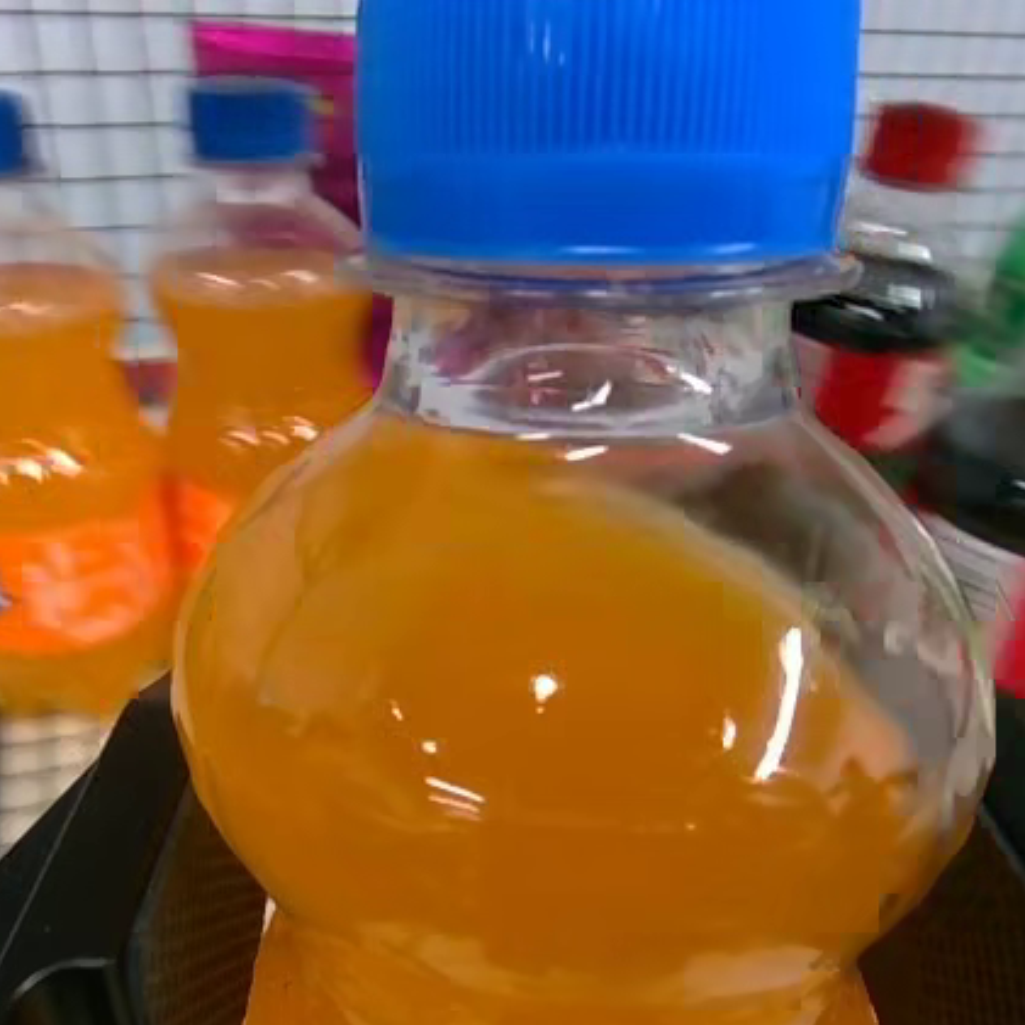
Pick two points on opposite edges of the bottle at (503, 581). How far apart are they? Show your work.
Real size ≈ 5.4 cm
Edge pixels: (200, 581), (950, 581)
Size in the image = 950 − 200 = 750 px
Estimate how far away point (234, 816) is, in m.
0.06
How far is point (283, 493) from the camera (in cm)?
7.1
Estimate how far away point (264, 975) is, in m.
0.08
